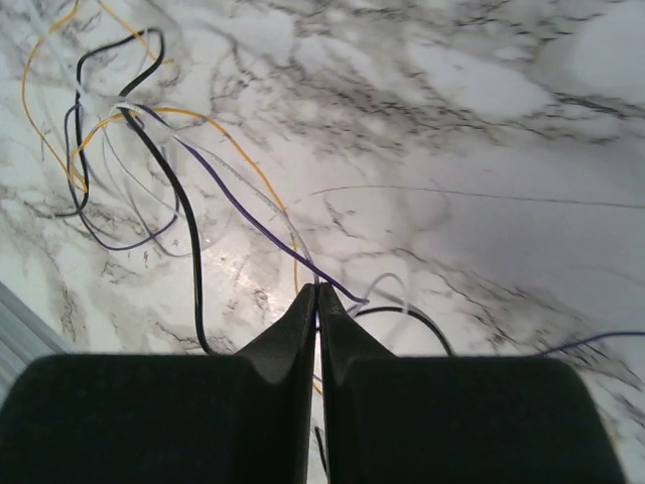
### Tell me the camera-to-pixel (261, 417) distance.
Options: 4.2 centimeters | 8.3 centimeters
4.2 centimeters

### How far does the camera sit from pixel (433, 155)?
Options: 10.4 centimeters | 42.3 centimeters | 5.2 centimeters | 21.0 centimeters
21.0 centimeters

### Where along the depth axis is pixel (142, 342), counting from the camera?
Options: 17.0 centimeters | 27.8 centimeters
27.8 centimeters

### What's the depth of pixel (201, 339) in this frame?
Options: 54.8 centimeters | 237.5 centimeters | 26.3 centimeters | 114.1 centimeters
26.3 centimeters

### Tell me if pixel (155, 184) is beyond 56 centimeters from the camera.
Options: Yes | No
No

